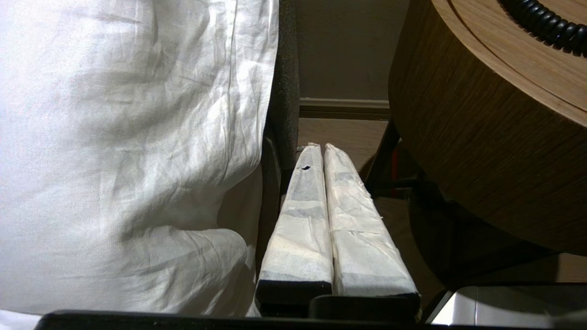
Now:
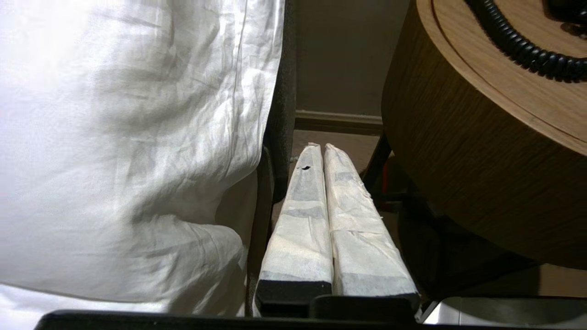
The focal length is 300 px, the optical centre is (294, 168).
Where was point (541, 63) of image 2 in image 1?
[567, 38]
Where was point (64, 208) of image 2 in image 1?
[46, 230]
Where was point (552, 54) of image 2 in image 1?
[580, 27]
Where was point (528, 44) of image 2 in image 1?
[553, 17]
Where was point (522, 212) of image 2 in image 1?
[544, 203]
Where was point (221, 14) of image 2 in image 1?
[210, 4]
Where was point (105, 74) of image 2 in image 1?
[81, 80]
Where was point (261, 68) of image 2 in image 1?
[257, 59]
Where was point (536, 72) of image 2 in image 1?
[562, 49]
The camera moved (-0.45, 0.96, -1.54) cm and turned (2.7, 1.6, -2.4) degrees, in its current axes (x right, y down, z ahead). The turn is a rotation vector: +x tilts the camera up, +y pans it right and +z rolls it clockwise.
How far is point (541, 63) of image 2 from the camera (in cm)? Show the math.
Match in image 1: (567, 38)
Lens distortion: small
Corrected for the turn = (567, 38) rotated by (-2.7, -1.6, 2.4) degrees = (552, 68)
Shift in x = 552 - 541 = 11 px
Pixels from centre = 552 - 294 = 258 px
Depth = (focal length × move right - pixels from centre × move ahead) / shift = (300 × (-0.45) - 258 × (-1.54)) / 11 = (-135 - (-397.32)) / 11 = 262.32 / 11 = 23.8 cm
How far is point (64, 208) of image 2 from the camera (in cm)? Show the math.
Match in image 1: (46, 230)
Lens distortion: small
Corrected for the turn = (46, 230) rotated by (-2.7, -1.6, 2.4) degrees = (26, 236)
Shift in x = 26 - 64 = -38 px
Pixels from centre = 26 - 294 = -268 px
Depth = (focal length × move right - pixels from centre × move ahead) / shift = (300 × (-0.45) - (-268) × (-1.54)) / (-38) = (-135 - 412.72) / (-38) = -547.72 / (-38) = 14.4 cm
